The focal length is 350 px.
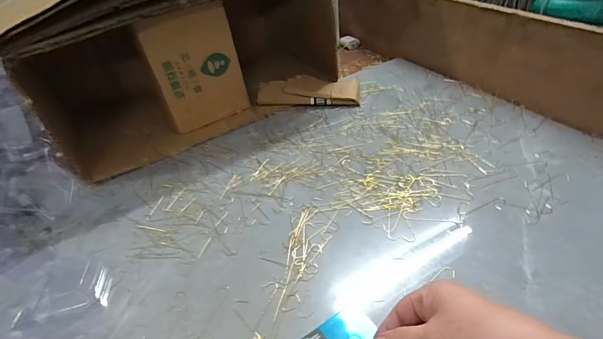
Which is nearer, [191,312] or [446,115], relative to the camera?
[191,312]

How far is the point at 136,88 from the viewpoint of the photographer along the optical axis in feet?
2.49

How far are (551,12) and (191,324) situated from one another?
1.70m

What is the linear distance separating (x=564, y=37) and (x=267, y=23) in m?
0.51

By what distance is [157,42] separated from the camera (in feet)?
1.84

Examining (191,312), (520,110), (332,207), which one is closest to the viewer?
(191,312)

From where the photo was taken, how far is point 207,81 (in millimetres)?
638

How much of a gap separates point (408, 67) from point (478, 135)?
0.29 m

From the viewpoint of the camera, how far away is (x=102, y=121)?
0.74m

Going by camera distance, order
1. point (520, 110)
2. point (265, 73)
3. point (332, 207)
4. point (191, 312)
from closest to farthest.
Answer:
1. point (191, 312)
2. point (332, 207)
3. point (520, 110)
4. point (265, 73)

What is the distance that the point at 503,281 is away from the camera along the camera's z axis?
36.2cm

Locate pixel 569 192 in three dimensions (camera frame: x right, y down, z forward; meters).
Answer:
(0.341, 0.030, 0.446)

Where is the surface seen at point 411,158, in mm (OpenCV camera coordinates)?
(168, -17, 534)

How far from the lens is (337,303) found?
365 millimetres

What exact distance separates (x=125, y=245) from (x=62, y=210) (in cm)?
14.8

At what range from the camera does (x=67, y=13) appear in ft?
1.44

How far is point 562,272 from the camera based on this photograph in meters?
0.36

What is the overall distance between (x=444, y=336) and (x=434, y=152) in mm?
357

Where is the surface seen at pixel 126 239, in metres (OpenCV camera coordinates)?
(-0.233, 0.094, 0.467)

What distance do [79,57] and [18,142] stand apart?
19.6 centimetres

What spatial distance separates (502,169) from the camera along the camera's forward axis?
1.634 ft

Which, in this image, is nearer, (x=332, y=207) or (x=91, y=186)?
(x=332, y=207)
